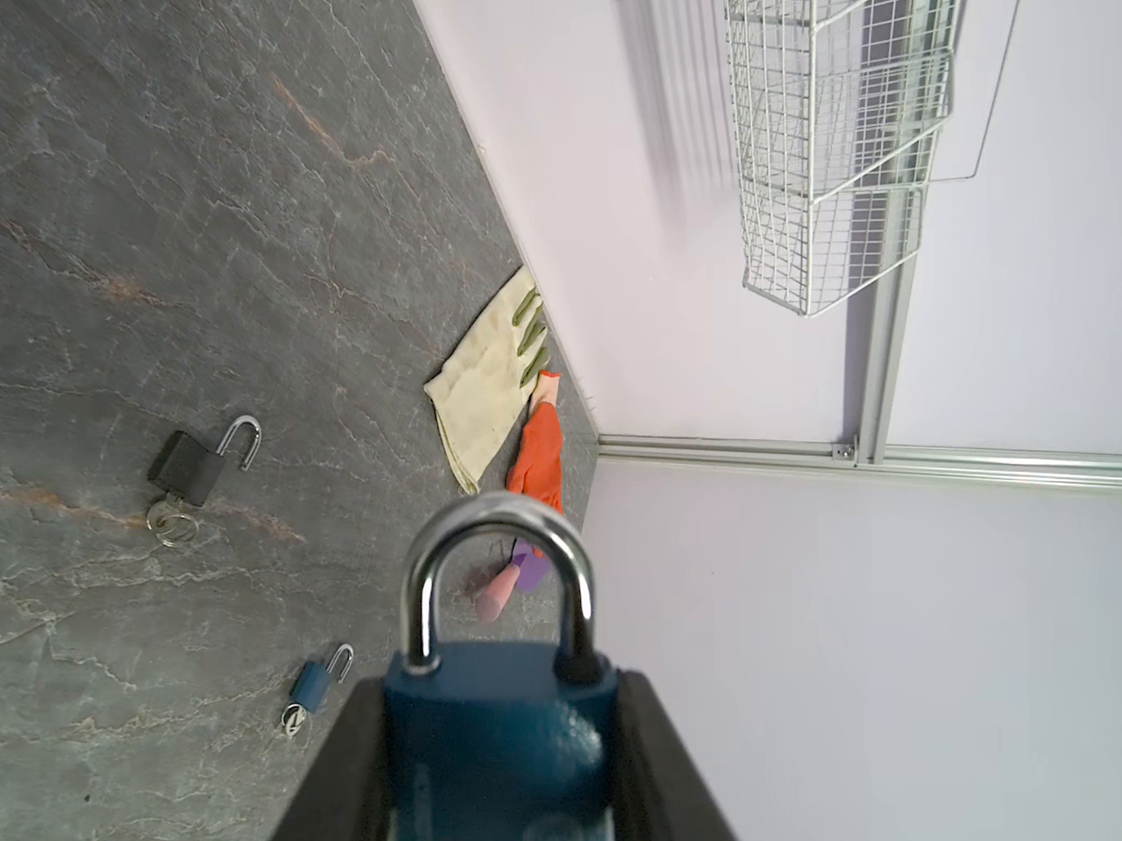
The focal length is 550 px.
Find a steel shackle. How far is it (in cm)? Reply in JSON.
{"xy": [497, 512], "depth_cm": 8.6}
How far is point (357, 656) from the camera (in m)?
0.429
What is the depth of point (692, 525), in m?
0.859
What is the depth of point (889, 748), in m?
0.631
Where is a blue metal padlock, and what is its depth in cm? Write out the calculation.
Position in the image: (497, 713)
Edge pixels: (384, 686), (615, 699)
Apparent span = sqrt((615 - 384)^2 + (699 - 686)^2) = 231 px
Physical span ≈ 3.5 cm
Depth = focal length * physical span / apparent span = 550 * 3.5 / 231 = 8.3 cm
